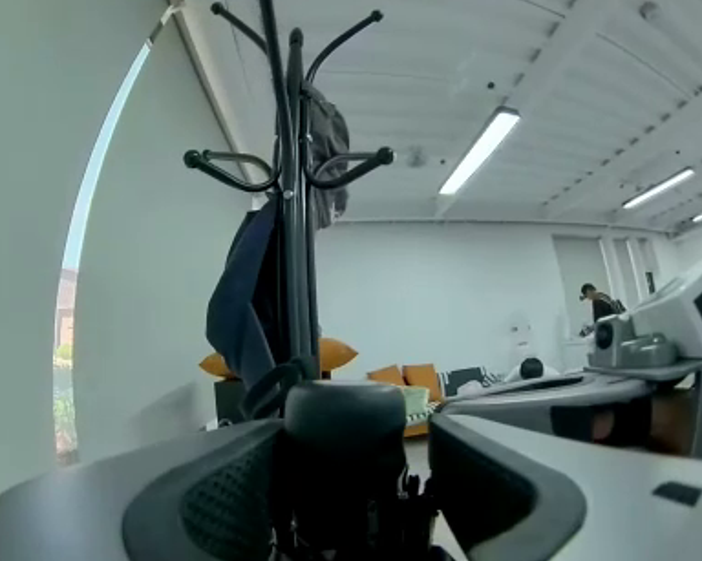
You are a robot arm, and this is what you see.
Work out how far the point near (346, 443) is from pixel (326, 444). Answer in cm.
I'd say 0.6 centimeters.
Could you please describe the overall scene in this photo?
This is a bright indoor room with pale walls, a white ceiling and long lights, seen from low down between two dark-edged gripper fingers. A stand with dark garments hanging on it rises in the middle, with orange cushions behind it. Toward the right, a person in dark clothing and a cap is in the background, near some pale equipment.
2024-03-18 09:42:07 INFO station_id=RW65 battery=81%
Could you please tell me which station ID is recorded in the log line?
The station ID recorded in the log line is RW65.
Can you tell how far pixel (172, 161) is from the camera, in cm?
Pixel (172, 161) sits about 99.1 centimeters away.
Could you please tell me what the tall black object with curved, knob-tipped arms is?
A coat rack
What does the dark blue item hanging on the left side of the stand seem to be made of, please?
It seems to be made of fabric.
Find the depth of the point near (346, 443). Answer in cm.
7.7 centimeters or so.
